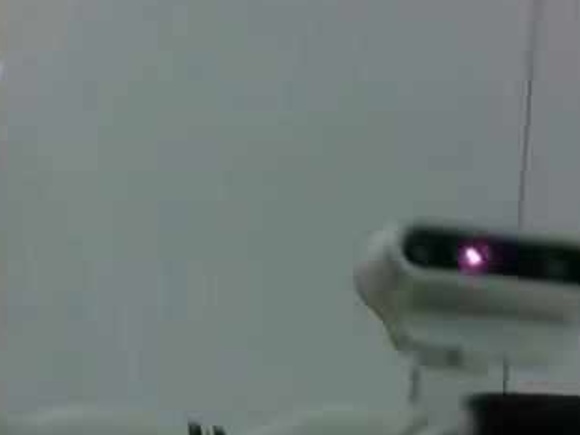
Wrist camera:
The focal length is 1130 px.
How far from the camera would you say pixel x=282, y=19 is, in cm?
Pixel x=282, y=19 lies at roughly 78.8 cm from the camera.
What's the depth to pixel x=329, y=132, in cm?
Pixel x=329, y=132 is at a depth of 77.6 cm.
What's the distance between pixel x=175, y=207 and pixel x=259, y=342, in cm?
Pixel x=259, y=342 lies at a distance from pixel x=175, y=207 of about 10.9 cm.
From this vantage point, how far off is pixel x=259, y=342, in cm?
From where the picture was taken, pixel x=259, y=342 is about 75.9 cm away.
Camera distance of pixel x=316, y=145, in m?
The camera sees pixel x=316, y=145 at a depth of 0.775 m.
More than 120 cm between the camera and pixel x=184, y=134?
No.
